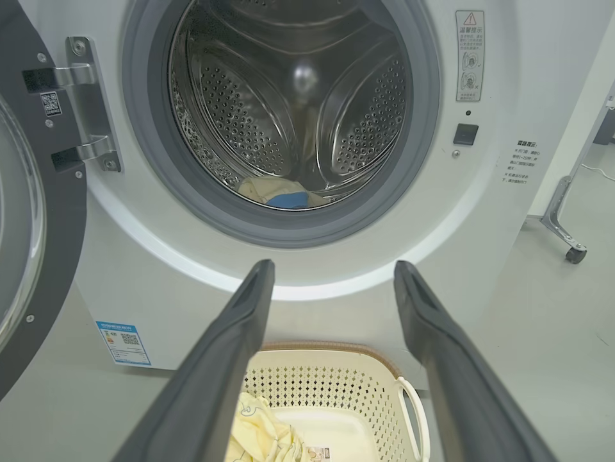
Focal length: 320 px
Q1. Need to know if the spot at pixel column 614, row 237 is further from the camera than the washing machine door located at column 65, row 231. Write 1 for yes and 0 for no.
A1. 1

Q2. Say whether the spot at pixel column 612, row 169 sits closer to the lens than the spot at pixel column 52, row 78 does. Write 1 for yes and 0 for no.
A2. 0

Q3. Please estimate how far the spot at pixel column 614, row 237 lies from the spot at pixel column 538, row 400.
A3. Estimated: 40.5 inches.

